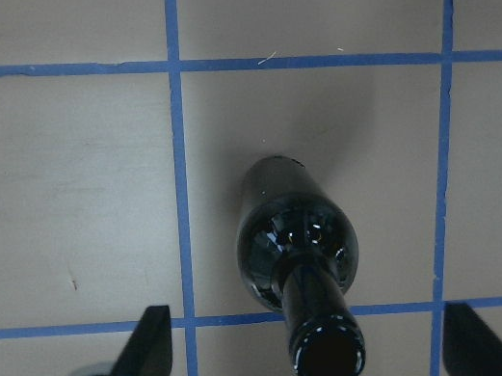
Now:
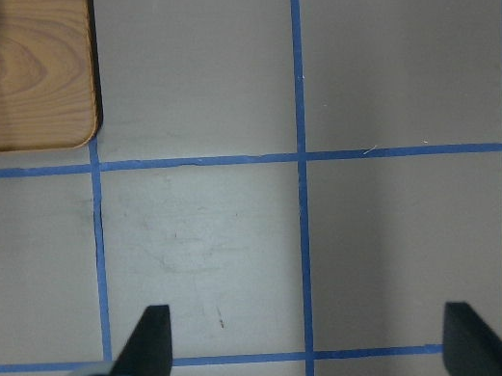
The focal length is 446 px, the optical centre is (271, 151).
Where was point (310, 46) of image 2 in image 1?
out of view
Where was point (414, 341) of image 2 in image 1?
hidden
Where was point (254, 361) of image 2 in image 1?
[119, 330]
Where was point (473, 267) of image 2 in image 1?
[396, 212]
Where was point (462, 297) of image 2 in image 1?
[382, 249]
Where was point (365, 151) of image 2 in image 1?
[260, 61]
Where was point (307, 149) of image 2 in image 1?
[182, 57]
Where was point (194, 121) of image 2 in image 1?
[20, 13]
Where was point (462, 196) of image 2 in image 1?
[385, 122]
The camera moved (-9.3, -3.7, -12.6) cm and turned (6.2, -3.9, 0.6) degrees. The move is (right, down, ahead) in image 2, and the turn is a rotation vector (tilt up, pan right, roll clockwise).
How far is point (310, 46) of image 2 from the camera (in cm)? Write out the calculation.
In image 1: out of view, so can't triangulate
Estimated depth ≈ 51.3 cm
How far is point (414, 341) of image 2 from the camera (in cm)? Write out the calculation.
In image 1: hidden, so can't triangulate
Estimated depth ≈ 53.1 cm
